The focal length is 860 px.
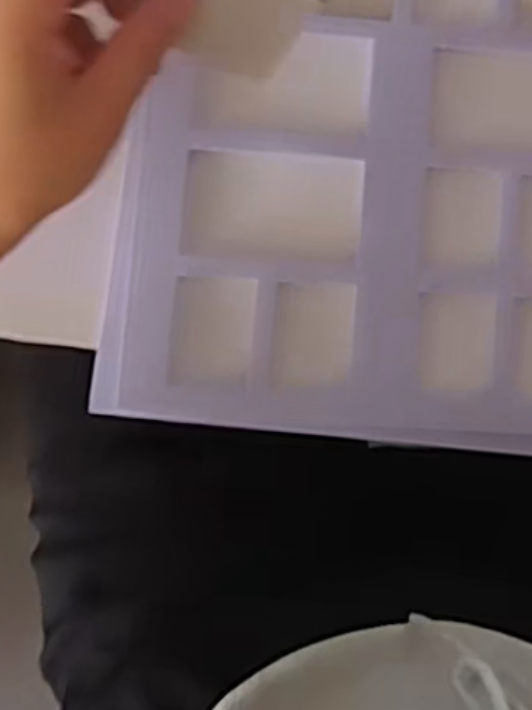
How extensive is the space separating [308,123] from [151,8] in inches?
6.25

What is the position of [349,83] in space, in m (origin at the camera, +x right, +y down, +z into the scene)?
(0.043, -0.142, 0.434)

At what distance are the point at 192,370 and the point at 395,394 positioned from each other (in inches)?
4.06

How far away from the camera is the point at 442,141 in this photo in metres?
0.432

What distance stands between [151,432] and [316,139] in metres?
0.184

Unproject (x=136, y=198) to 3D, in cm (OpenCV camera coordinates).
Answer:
(-6.5, -8.1, 44.4)

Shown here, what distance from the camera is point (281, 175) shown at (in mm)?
442

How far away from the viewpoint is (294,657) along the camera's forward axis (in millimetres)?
446

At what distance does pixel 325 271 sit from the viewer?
0.439 metres

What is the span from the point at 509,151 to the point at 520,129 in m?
0.014

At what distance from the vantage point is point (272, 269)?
1.452 ft

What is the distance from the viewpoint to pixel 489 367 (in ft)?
1.445

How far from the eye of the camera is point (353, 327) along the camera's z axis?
0.438 meters

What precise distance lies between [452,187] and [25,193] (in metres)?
0.229

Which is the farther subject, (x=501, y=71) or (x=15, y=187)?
(x=501, y=71)

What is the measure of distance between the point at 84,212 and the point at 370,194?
16.9 centimetres

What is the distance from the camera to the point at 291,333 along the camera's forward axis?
17.43 inches

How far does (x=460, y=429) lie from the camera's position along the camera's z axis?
17.48 inches

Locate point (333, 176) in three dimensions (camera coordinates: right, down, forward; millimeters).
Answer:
(35, -93, 438)

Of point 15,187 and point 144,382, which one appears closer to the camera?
point 15,187
